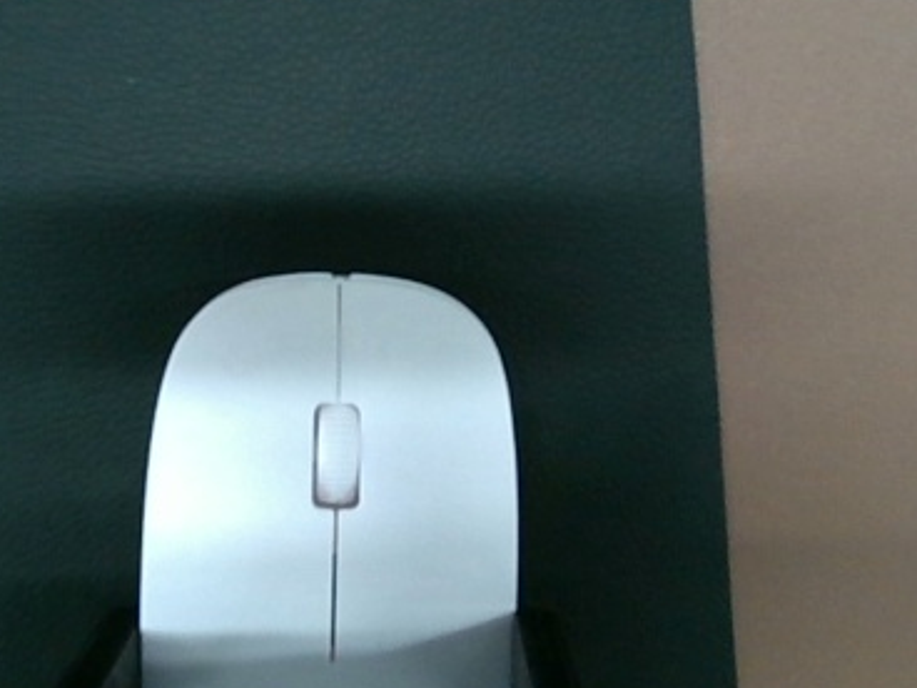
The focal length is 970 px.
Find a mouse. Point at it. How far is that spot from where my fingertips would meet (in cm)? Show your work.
Where the fingertips would meet: at (328, 657), depth ≈ 16.4 cm
Mouse: at (327, 574), depth ≈ 14.3 cm
Forward = object depth − fingertip depth = 14.3 − 16.4 = -2.1 cm
Right of the fingertips ≈ 0.1 cm
Down from the fingertips ≈ -2.1 cm
Distance = √(forward² + right² + down²) = √((-2.1)² + 0.1² + (-2.1)²) = 3.0 cm
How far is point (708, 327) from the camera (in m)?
0.174
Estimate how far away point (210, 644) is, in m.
0.142
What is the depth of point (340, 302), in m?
0.153
